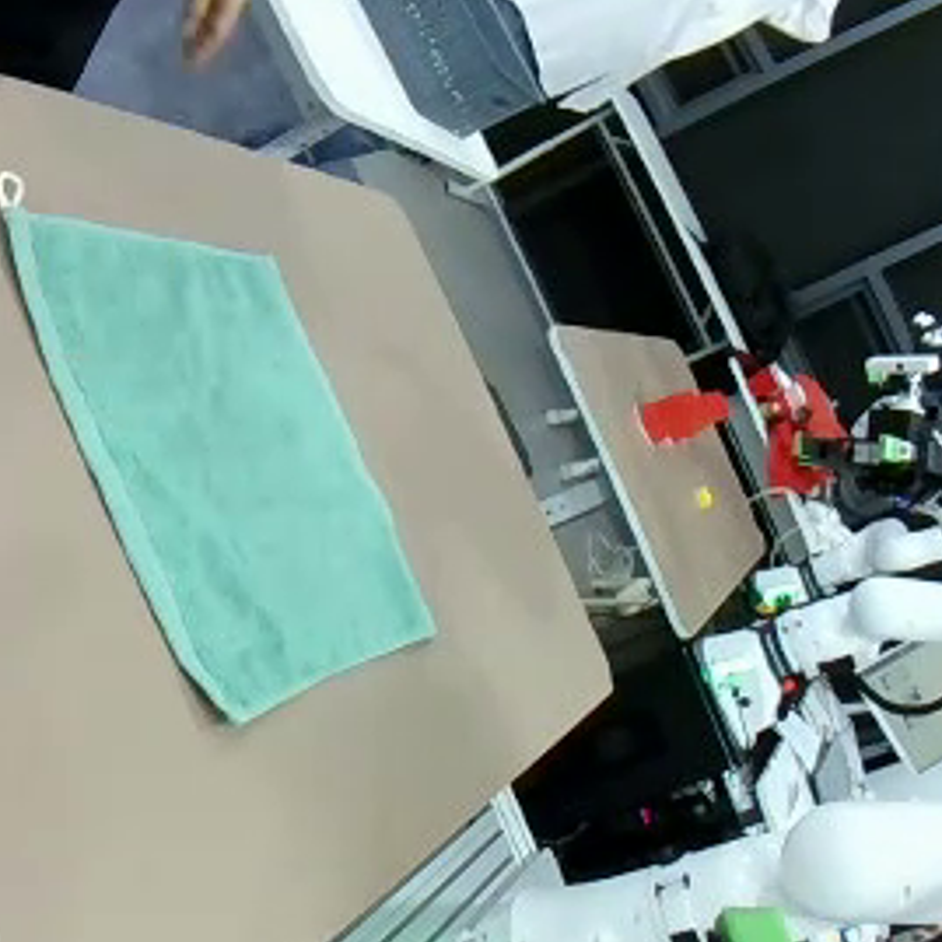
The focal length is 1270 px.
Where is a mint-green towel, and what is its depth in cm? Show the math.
Location: (250, 516)
Opposite edges: (121, 233), (325, 679)
Apparent size = √((325 - 121)² + (679 - 233)²) = 490 px
Actual size ≈ 32.6 cm
Distance from the camera = focal length · actual size / apparent size = 1270 · 32.6 / 490 = 84.5 cm
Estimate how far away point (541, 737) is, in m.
1.105
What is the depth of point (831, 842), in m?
1.077
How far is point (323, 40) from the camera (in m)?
1.472
